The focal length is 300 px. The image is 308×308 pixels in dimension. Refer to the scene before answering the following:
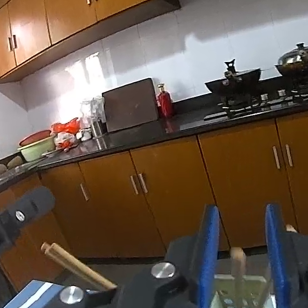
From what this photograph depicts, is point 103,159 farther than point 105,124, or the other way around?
point 105,124

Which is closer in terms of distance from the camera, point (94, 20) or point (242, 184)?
point (242, 184)

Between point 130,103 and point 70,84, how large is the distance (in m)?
0.607

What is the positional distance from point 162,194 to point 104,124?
2.831 feet

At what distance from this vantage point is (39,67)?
7.737ft

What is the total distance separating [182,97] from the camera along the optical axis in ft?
6.501

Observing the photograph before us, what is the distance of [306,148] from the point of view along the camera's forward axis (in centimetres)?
123.4

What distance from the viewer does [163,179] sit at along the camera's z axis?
5.120 feet

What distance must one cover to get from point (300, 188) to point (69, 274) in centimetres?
158.4

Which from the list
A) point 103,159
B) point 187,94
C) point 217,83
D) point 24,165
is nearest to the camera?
point 217,83

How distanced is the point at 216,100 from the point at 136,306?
1897 mm

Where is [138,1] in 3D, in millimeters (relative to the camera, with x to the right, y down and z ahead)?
(-129, -836, 1549)

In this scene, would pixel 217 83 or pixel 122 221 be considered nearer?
pixel 217 83

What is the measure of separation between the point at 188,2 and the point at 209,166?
1.107m

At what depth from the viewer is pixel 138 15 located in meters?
1.770

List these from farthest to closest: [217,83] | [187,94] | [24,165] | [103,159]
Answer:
[24,165] > [187,94] > [103,159] > [217,83]

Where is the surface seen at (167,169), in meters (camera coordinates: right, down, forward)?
(0.068, 0.075, 1.533)

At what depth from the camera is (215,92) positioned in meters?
1.559

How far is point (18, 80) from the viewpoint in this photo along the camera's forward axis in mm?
2483

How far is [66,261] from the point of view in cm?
25.0

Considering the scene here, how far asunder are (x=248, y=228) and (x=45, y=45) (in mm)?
1714

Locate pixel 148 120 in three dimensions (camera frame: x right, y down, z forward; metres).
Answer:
(-0.037, -0.225, 2.046)

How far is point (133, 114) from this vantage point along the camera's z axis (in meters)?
2.085
